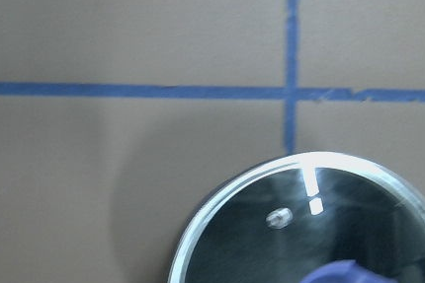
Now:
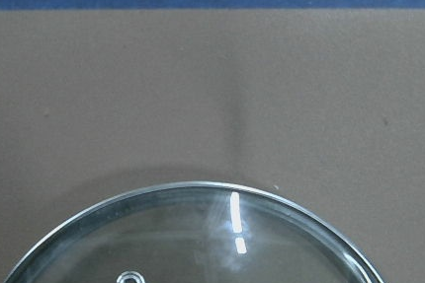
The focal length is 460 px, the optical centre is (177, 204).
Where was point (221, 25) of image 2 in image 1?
out of view
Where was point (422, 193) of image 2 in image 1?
[80, 196]
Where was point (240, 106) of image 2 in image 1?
out of view
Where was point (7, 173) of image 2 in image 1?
out of view
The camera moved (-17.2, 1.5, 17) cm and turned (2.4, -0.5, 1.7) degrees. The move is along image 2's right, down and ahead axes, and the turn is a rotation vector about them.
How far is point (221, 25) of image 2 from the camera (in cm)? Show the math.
In image 1: out of view, so can't triangulate
Depth ≈ 18.3 cm
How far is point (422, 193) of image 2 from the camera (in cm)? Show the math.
In image 1: (80, 196)
Lens distortion: small
Without the rotation = (80, 196) rotated by (-2.4, 0.5, -1.7) degrees = (84, 218)
Shift in x = 84 - 422 = -338 px
Pixels from centre = 84 - 177 = -93 px
Depth = (focal length × move right - pixels from centre × move ahead) / shift = (460 × (-17.2) - (-93) × 17) / (-338) = (-7912 - (-1581)) / (-338) = -6331 / (-338) = 18.7 cm
